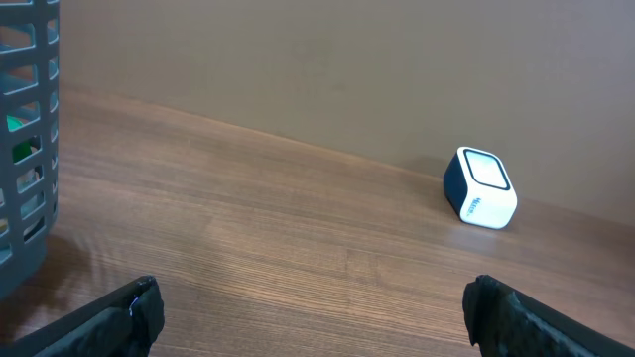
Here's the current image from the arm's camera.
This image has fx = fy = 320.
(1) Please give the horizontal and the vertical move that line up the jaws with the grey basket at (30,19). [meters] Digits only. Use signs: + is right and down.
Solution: [-0.162, -0.074]
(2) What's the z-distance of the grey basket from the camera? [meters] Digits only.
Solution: 0.180
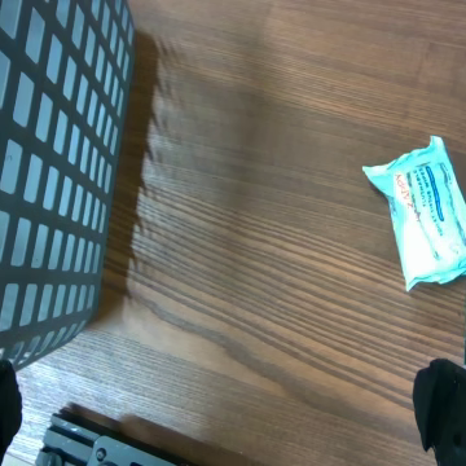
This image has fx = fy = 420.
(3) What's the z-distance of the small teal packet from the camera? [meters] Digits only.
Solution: 0.362
